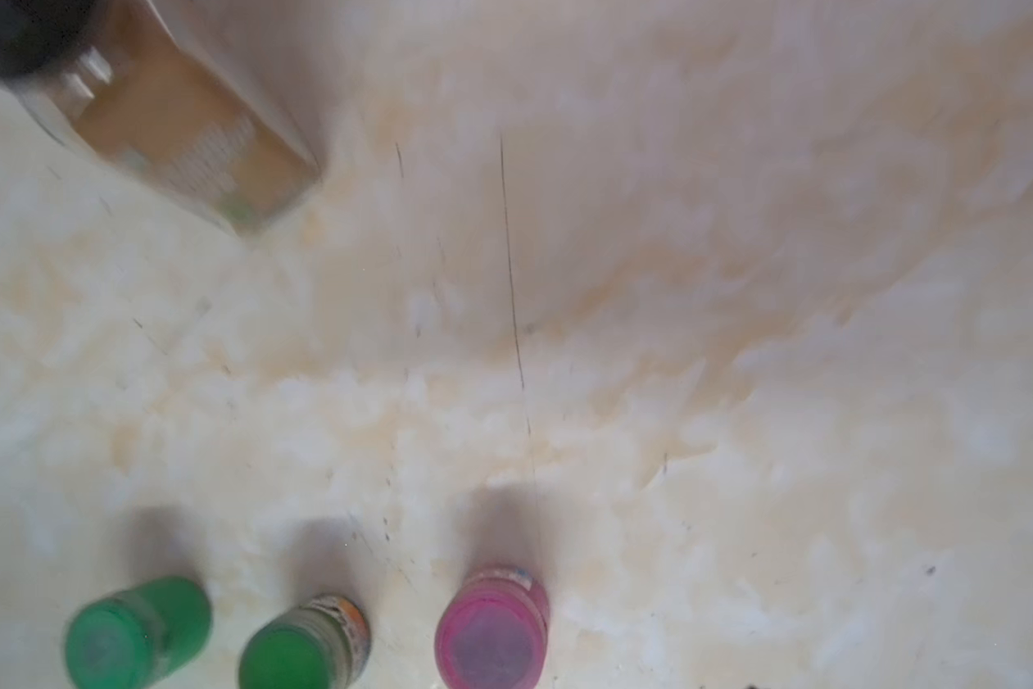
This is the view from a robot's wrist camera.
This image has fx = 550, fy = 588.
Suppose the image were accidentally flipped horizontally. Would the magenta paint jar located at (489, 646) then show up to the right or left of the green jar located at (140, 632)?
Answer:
left
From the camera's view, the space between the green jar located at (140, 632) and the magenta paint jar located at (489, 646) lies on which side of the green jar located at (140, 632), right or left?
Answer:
right
